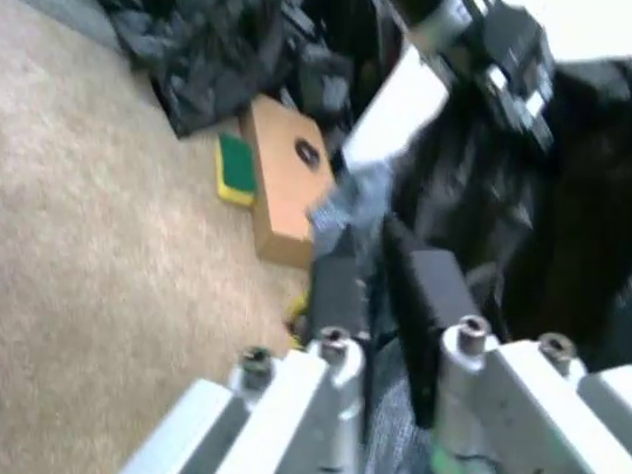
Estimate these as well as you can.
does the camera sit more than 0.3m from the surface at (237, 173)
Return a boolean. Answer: true
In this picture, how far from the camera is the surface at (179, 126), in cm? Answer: The depth is 68.3cm.
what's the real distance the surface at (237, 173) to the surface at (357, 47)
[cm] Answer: Approximately 44.0cm.
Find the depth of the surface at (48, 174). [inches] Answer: Around 20.1in.
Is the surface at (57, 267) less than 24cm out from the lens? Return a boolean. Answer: false
